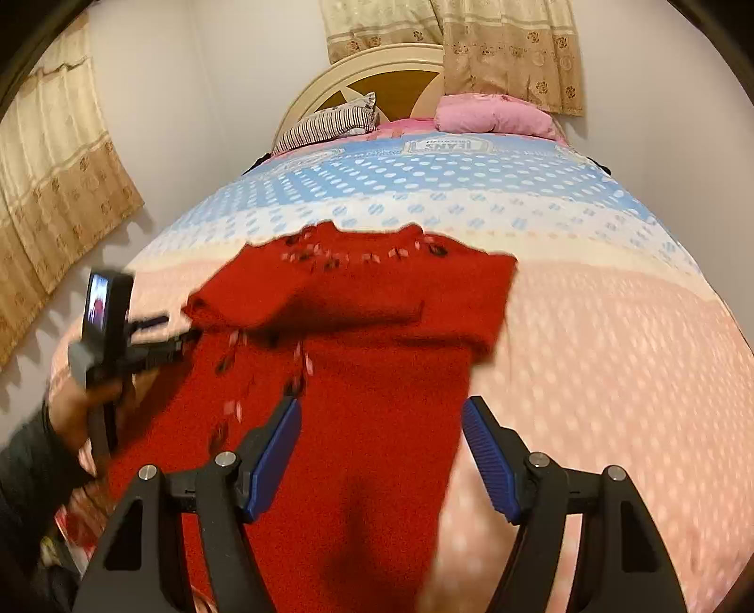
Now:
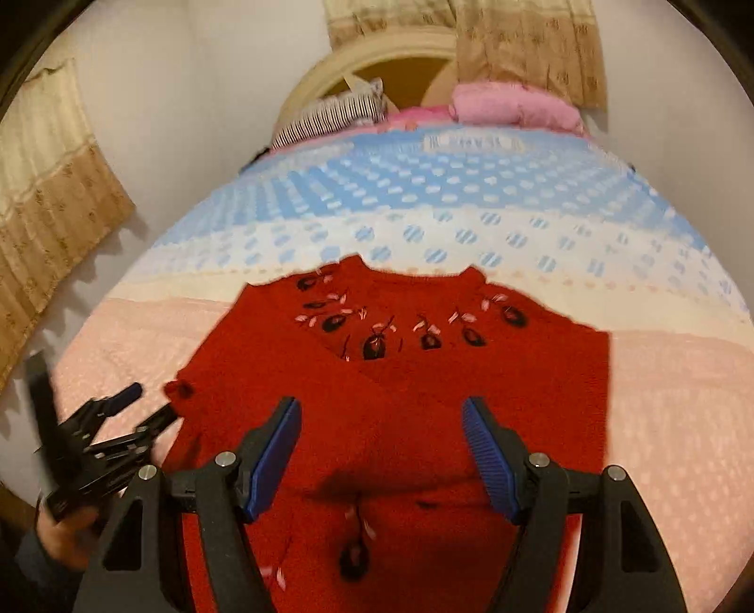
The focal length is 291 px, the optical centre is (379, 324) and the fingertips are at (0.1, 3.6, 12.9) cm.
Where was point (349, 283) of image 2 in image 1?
[322, 237]
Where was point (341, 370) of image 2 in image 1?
[307, 280]
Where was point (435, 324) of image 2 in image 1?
[377, 255]
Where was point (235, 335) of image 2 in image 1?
[236, 271]
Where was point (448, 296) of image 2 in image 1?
[390, 241]
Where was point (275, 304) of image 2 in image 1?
[267, 254]
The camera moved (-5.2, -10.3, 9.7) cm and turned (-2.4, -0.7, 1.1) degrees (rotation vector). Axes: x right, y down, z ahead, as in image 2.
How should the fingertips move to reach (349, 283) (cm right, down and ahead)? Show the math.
In image 1: (322, 237)
Lens distortion: too large to triangulate
Estimated depth: about 32.1 cm
Right of the camera: about -3.3 cm
Down from the camera: about -4.7 cm
Offset = (right, down, depth) - fingertips = (-3.3, -4.7, 32.1) - (0.1, 3.6, 12.9) = (-3.4, -8.3, 19.2) cm
If I closed now, would that point be between the fingertips? no
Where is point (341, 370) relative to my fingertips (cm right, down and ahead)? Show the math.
In image 1: (307, 280)
Lens distortion: small
Corrected for the turn = (307, 280) rotated by (2.4, 0.7, -1.1) degrees = (309, 269)
Shift in y = 269 - 370 = -101 px
Pixels from centre = 269 - 324 = -55 px
Depth = (focal length * move down - pixels from centre * move ahead) / shift = (291 * (-10.3) - (-55) * 9.7) / (-101) = (-2997.3 - (-533.5)) / (-101) = -2463.8 / (-101) = 24.4 cm
Right of the camera = (x - centre x) * depth / focal length = (341 - 379) * 24.4 / 291 = -3.2 cm
Down from the camera = (y - centre y) * depth / focal length = (370 - 324) * 24.4 / 291 = 3.9 cm
Offset = (right, down, depth) - fingertips = (-3.2, 3.9, 24.4) - (0.1, 3.6, 12.9) = (-3.3, 0.3, 11.5) cm
If I closed now, would that point be between the fingertips? no
